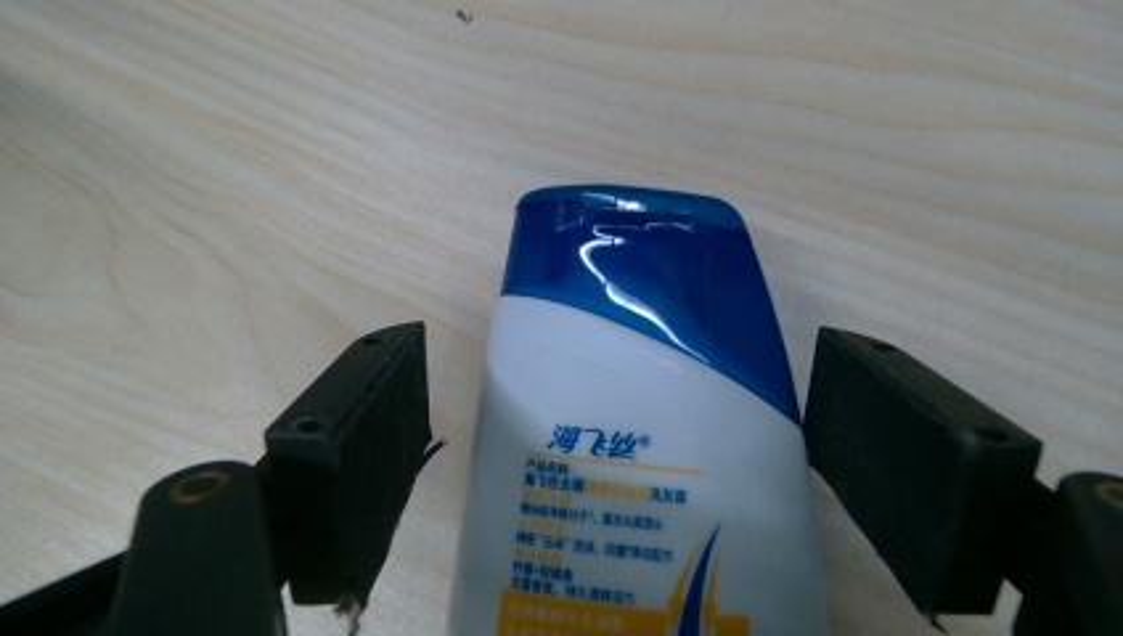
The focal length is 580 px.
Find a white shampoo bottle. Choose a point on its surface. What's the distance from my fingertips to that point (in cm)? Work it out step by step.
Where the fingertips would meet: at (606, 351), depth ≈ 11.2 cm
White shampoo bottle: at (636, 398), depth ≈ 8.4 cm
Forward = object depth − fingertip depth = 8.4 − 11.2 = -2.8 cm
Right of the fingertips ≈ 0.2 cm
Down from the fingertips ≈ 0.5 cm
Distance = √(forward² + right² + down²) = √((-2.8)² + 0.2² + 0.5²) = 2.9 cm
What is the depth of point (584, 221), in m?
0.093
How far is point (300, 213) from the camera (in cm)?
13.6
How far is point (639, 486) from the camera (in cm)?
8.0
